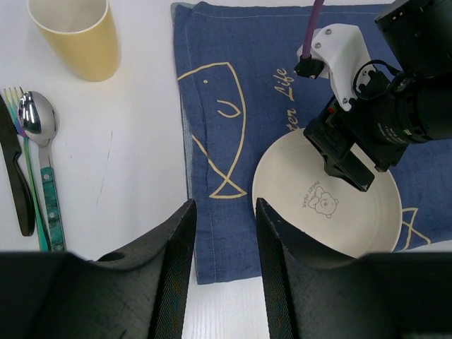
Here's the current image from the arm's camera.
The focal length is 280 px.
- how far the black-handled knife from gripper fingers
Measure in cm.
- 28.9 cm
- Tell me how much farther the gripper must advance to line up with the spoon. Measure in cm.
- 16.2 cm
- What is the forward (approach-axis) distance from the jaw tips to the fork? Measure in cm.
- 20.7 cm
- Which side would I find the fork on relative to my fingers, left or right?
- left
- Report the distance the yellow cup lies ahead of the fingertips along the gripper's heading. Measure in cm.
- 20.8 cm
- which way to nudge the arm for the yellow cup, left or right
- left
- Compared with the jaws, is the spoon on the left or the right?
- left
